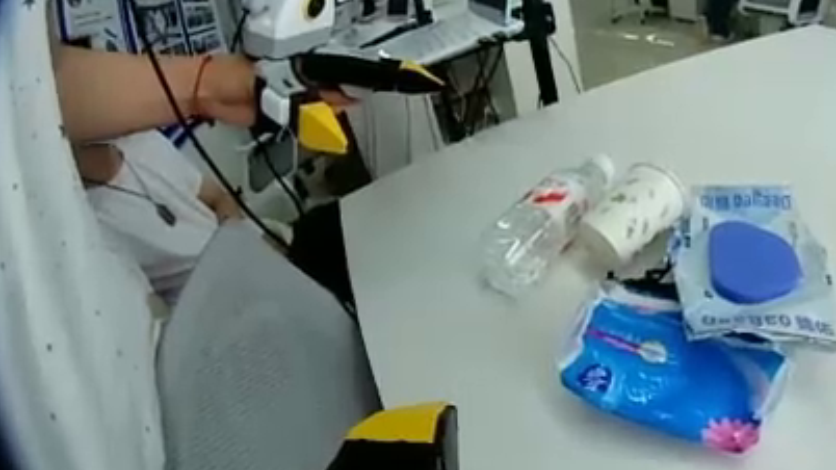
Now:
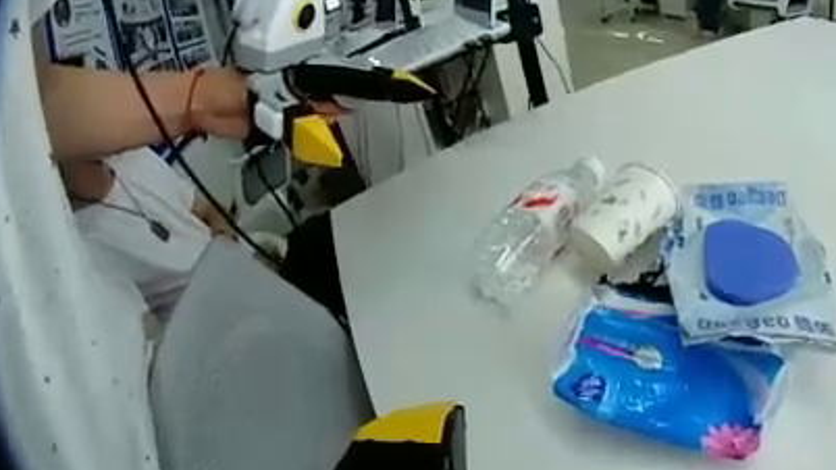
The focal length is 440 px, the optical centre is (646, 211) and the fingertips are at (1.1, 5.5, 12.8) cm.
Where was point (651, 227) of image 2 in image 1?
[659, 226]
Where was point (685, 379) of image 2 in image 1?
[688, 373]
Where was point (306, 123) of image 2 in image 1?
[312, 110]
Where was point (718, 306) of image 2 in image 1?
[722, 304]
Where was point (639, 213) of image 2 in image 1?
[647, 211]
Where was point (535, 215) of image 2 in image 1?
[545, 210]
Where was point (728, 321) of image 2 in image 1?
[732, 318]
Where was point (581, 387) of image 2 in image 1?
[587, 378]
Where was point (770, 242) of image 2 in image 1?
[773, 244]
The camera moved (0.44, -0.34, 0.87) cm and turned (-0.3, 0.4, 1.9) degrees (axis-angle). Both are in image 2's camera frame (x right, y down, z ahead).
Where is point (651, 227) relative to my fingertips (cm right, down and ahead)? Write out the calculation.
In image 1: (659, 226)
Lens distortion: small
With the camera's turn undone = (659, 226) rotated by (0.3, -0.4, -1.9) degrees = (656, 223)
Shift in x = 656 - 651 = 5 px, too small to triangulate
Depth ≈ 35.6 cm
Right of the camera = (x - centre x) * depth / focal length = (651 - 646) * 35.6 / 440 = 0.4 cm
Down from the camera = (y - centre y) * depth / focal length = (227 - 211) * 35.6 / 440 = 1.3 cm
From the fingertips = (right, down, depth) - fingertips = (0.4, 1.3, 35.6) - (1.1, 5.5, 12.8) = (-0.7, -4.2, 22.8) cm
Between the fingers? no
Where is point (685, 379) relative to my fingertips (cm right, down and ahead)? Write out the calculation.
In image 1: (688, 373)
Lens distortion: too large to triangulate
Depth ≈ 25.3 cm
Right of the camera ≈ 2.4 cm
Down from the camera ≈ 10.2 cm
From the fingertips = (right, down, depth) - fingertips = (2.4, 10.2, 25.3) - (1.1, 5.5, 12.8) = (1.3, 4.7, 12.5) cm
Between the fingers? no
